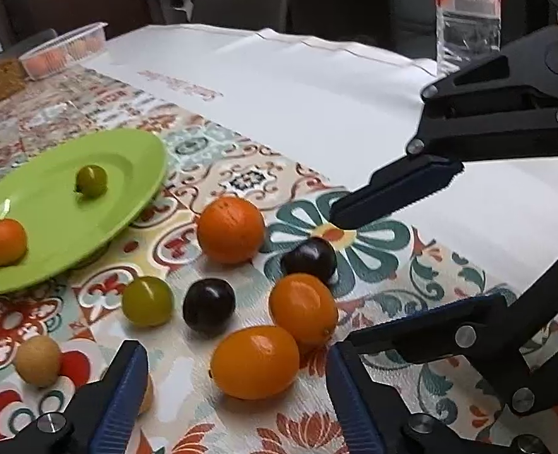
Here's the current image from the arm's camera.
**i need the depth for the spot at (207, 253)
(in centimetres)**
21.8cm

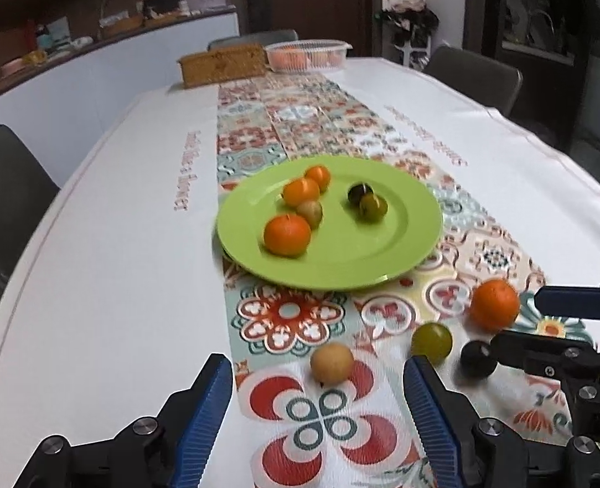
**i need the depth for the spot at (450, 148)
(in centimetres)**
47.5cm

